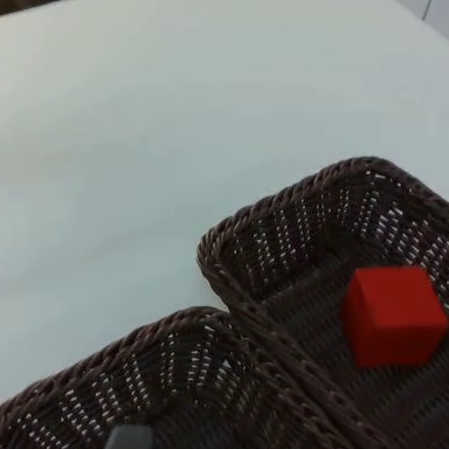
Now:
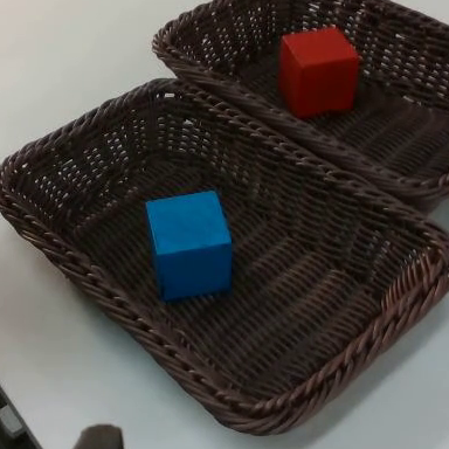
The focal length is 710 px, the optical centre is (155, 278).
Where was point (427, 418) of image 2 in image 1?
out of view
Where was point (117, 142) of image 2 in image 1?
[138, 378]
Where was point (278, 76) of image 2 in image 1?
[342, 302]
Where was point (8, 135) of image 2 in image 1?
[13, 314]
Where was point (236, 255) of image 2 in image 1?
out of view
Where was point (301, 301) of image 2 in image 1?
out of view
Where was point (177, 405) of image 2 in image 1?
out of view
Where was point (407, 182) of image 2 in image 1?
out of view
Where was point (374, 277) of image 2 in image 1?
out of view
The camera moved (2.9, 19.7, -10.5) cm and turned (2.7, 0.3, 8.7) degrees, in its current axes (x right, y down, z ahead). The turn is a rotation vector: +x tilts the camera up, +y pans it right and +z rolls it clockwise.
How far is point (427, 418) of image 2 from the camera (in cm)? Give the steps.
Same point in image 1: out of view, so can't triangulate
Depth by eye ≈ 42.9 cm
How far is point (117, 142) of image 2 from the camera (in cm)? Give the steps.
Same point in image 1: (138, 378)
Lens distortion: small
With the camera's turn undone = (138, 378) rotated by (-2.7, -0.3, -8.7) degrees = (152, 414)
Disparity in y = 414 - 142 = 272 px
Pixels from centre = 414 - 278 = 136 px
Depth = (focal length × move down - pixels from centre × move ahead) / disparity = (710 × 19.7 - 136 × (-10.5)) / 272 = (13987 - (-1428)) / 272 = 15415 / 272 = 56.7 cm
